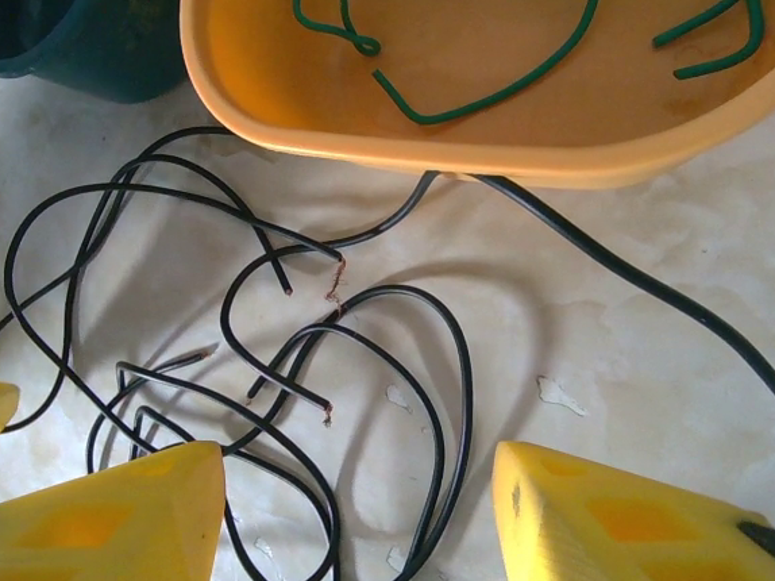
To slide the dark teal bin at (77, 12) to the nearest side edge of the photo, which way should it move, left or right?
left
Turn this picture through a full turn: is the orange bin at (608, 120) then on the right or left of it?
right
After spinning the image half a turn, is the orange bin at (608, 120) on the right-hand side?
no
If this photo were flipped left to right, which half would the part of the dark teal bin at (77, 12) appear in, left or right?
right
